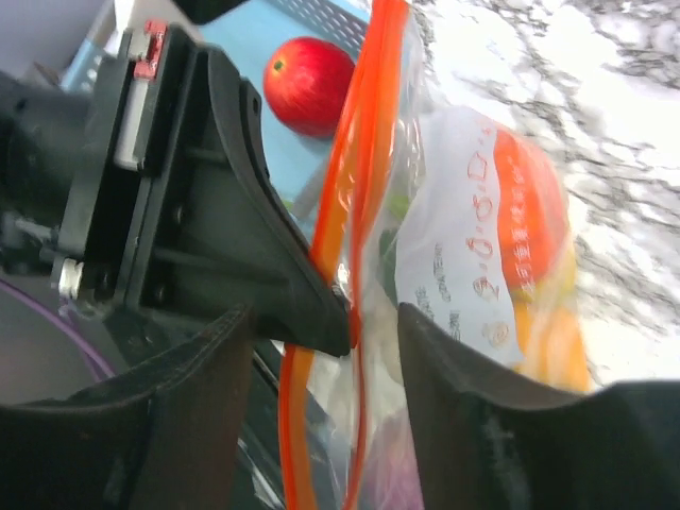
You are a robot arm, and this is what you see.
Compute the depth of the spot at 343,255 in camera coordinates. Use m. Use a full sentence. The spot at 343,255 lies at roughly 0.158 m from the camera.
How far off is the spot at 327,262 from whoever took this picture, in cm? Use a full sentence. The camera is separated from the spot at 327,262 by 15.8 cm.
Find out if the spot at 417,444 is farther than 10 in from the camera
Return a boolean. False
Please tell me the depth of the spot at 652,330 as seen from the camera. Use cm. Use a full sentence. In camera coordinates, the spot at 652,330 has a depth of 28.9 cm.
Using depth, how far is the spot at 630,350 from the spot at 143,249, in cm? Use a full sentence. The Euclidean distance from the spot at 630,350 to the spot at 143,249 measures 31.9 cm.
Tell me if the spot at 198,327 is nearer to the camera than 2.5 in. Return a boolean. False
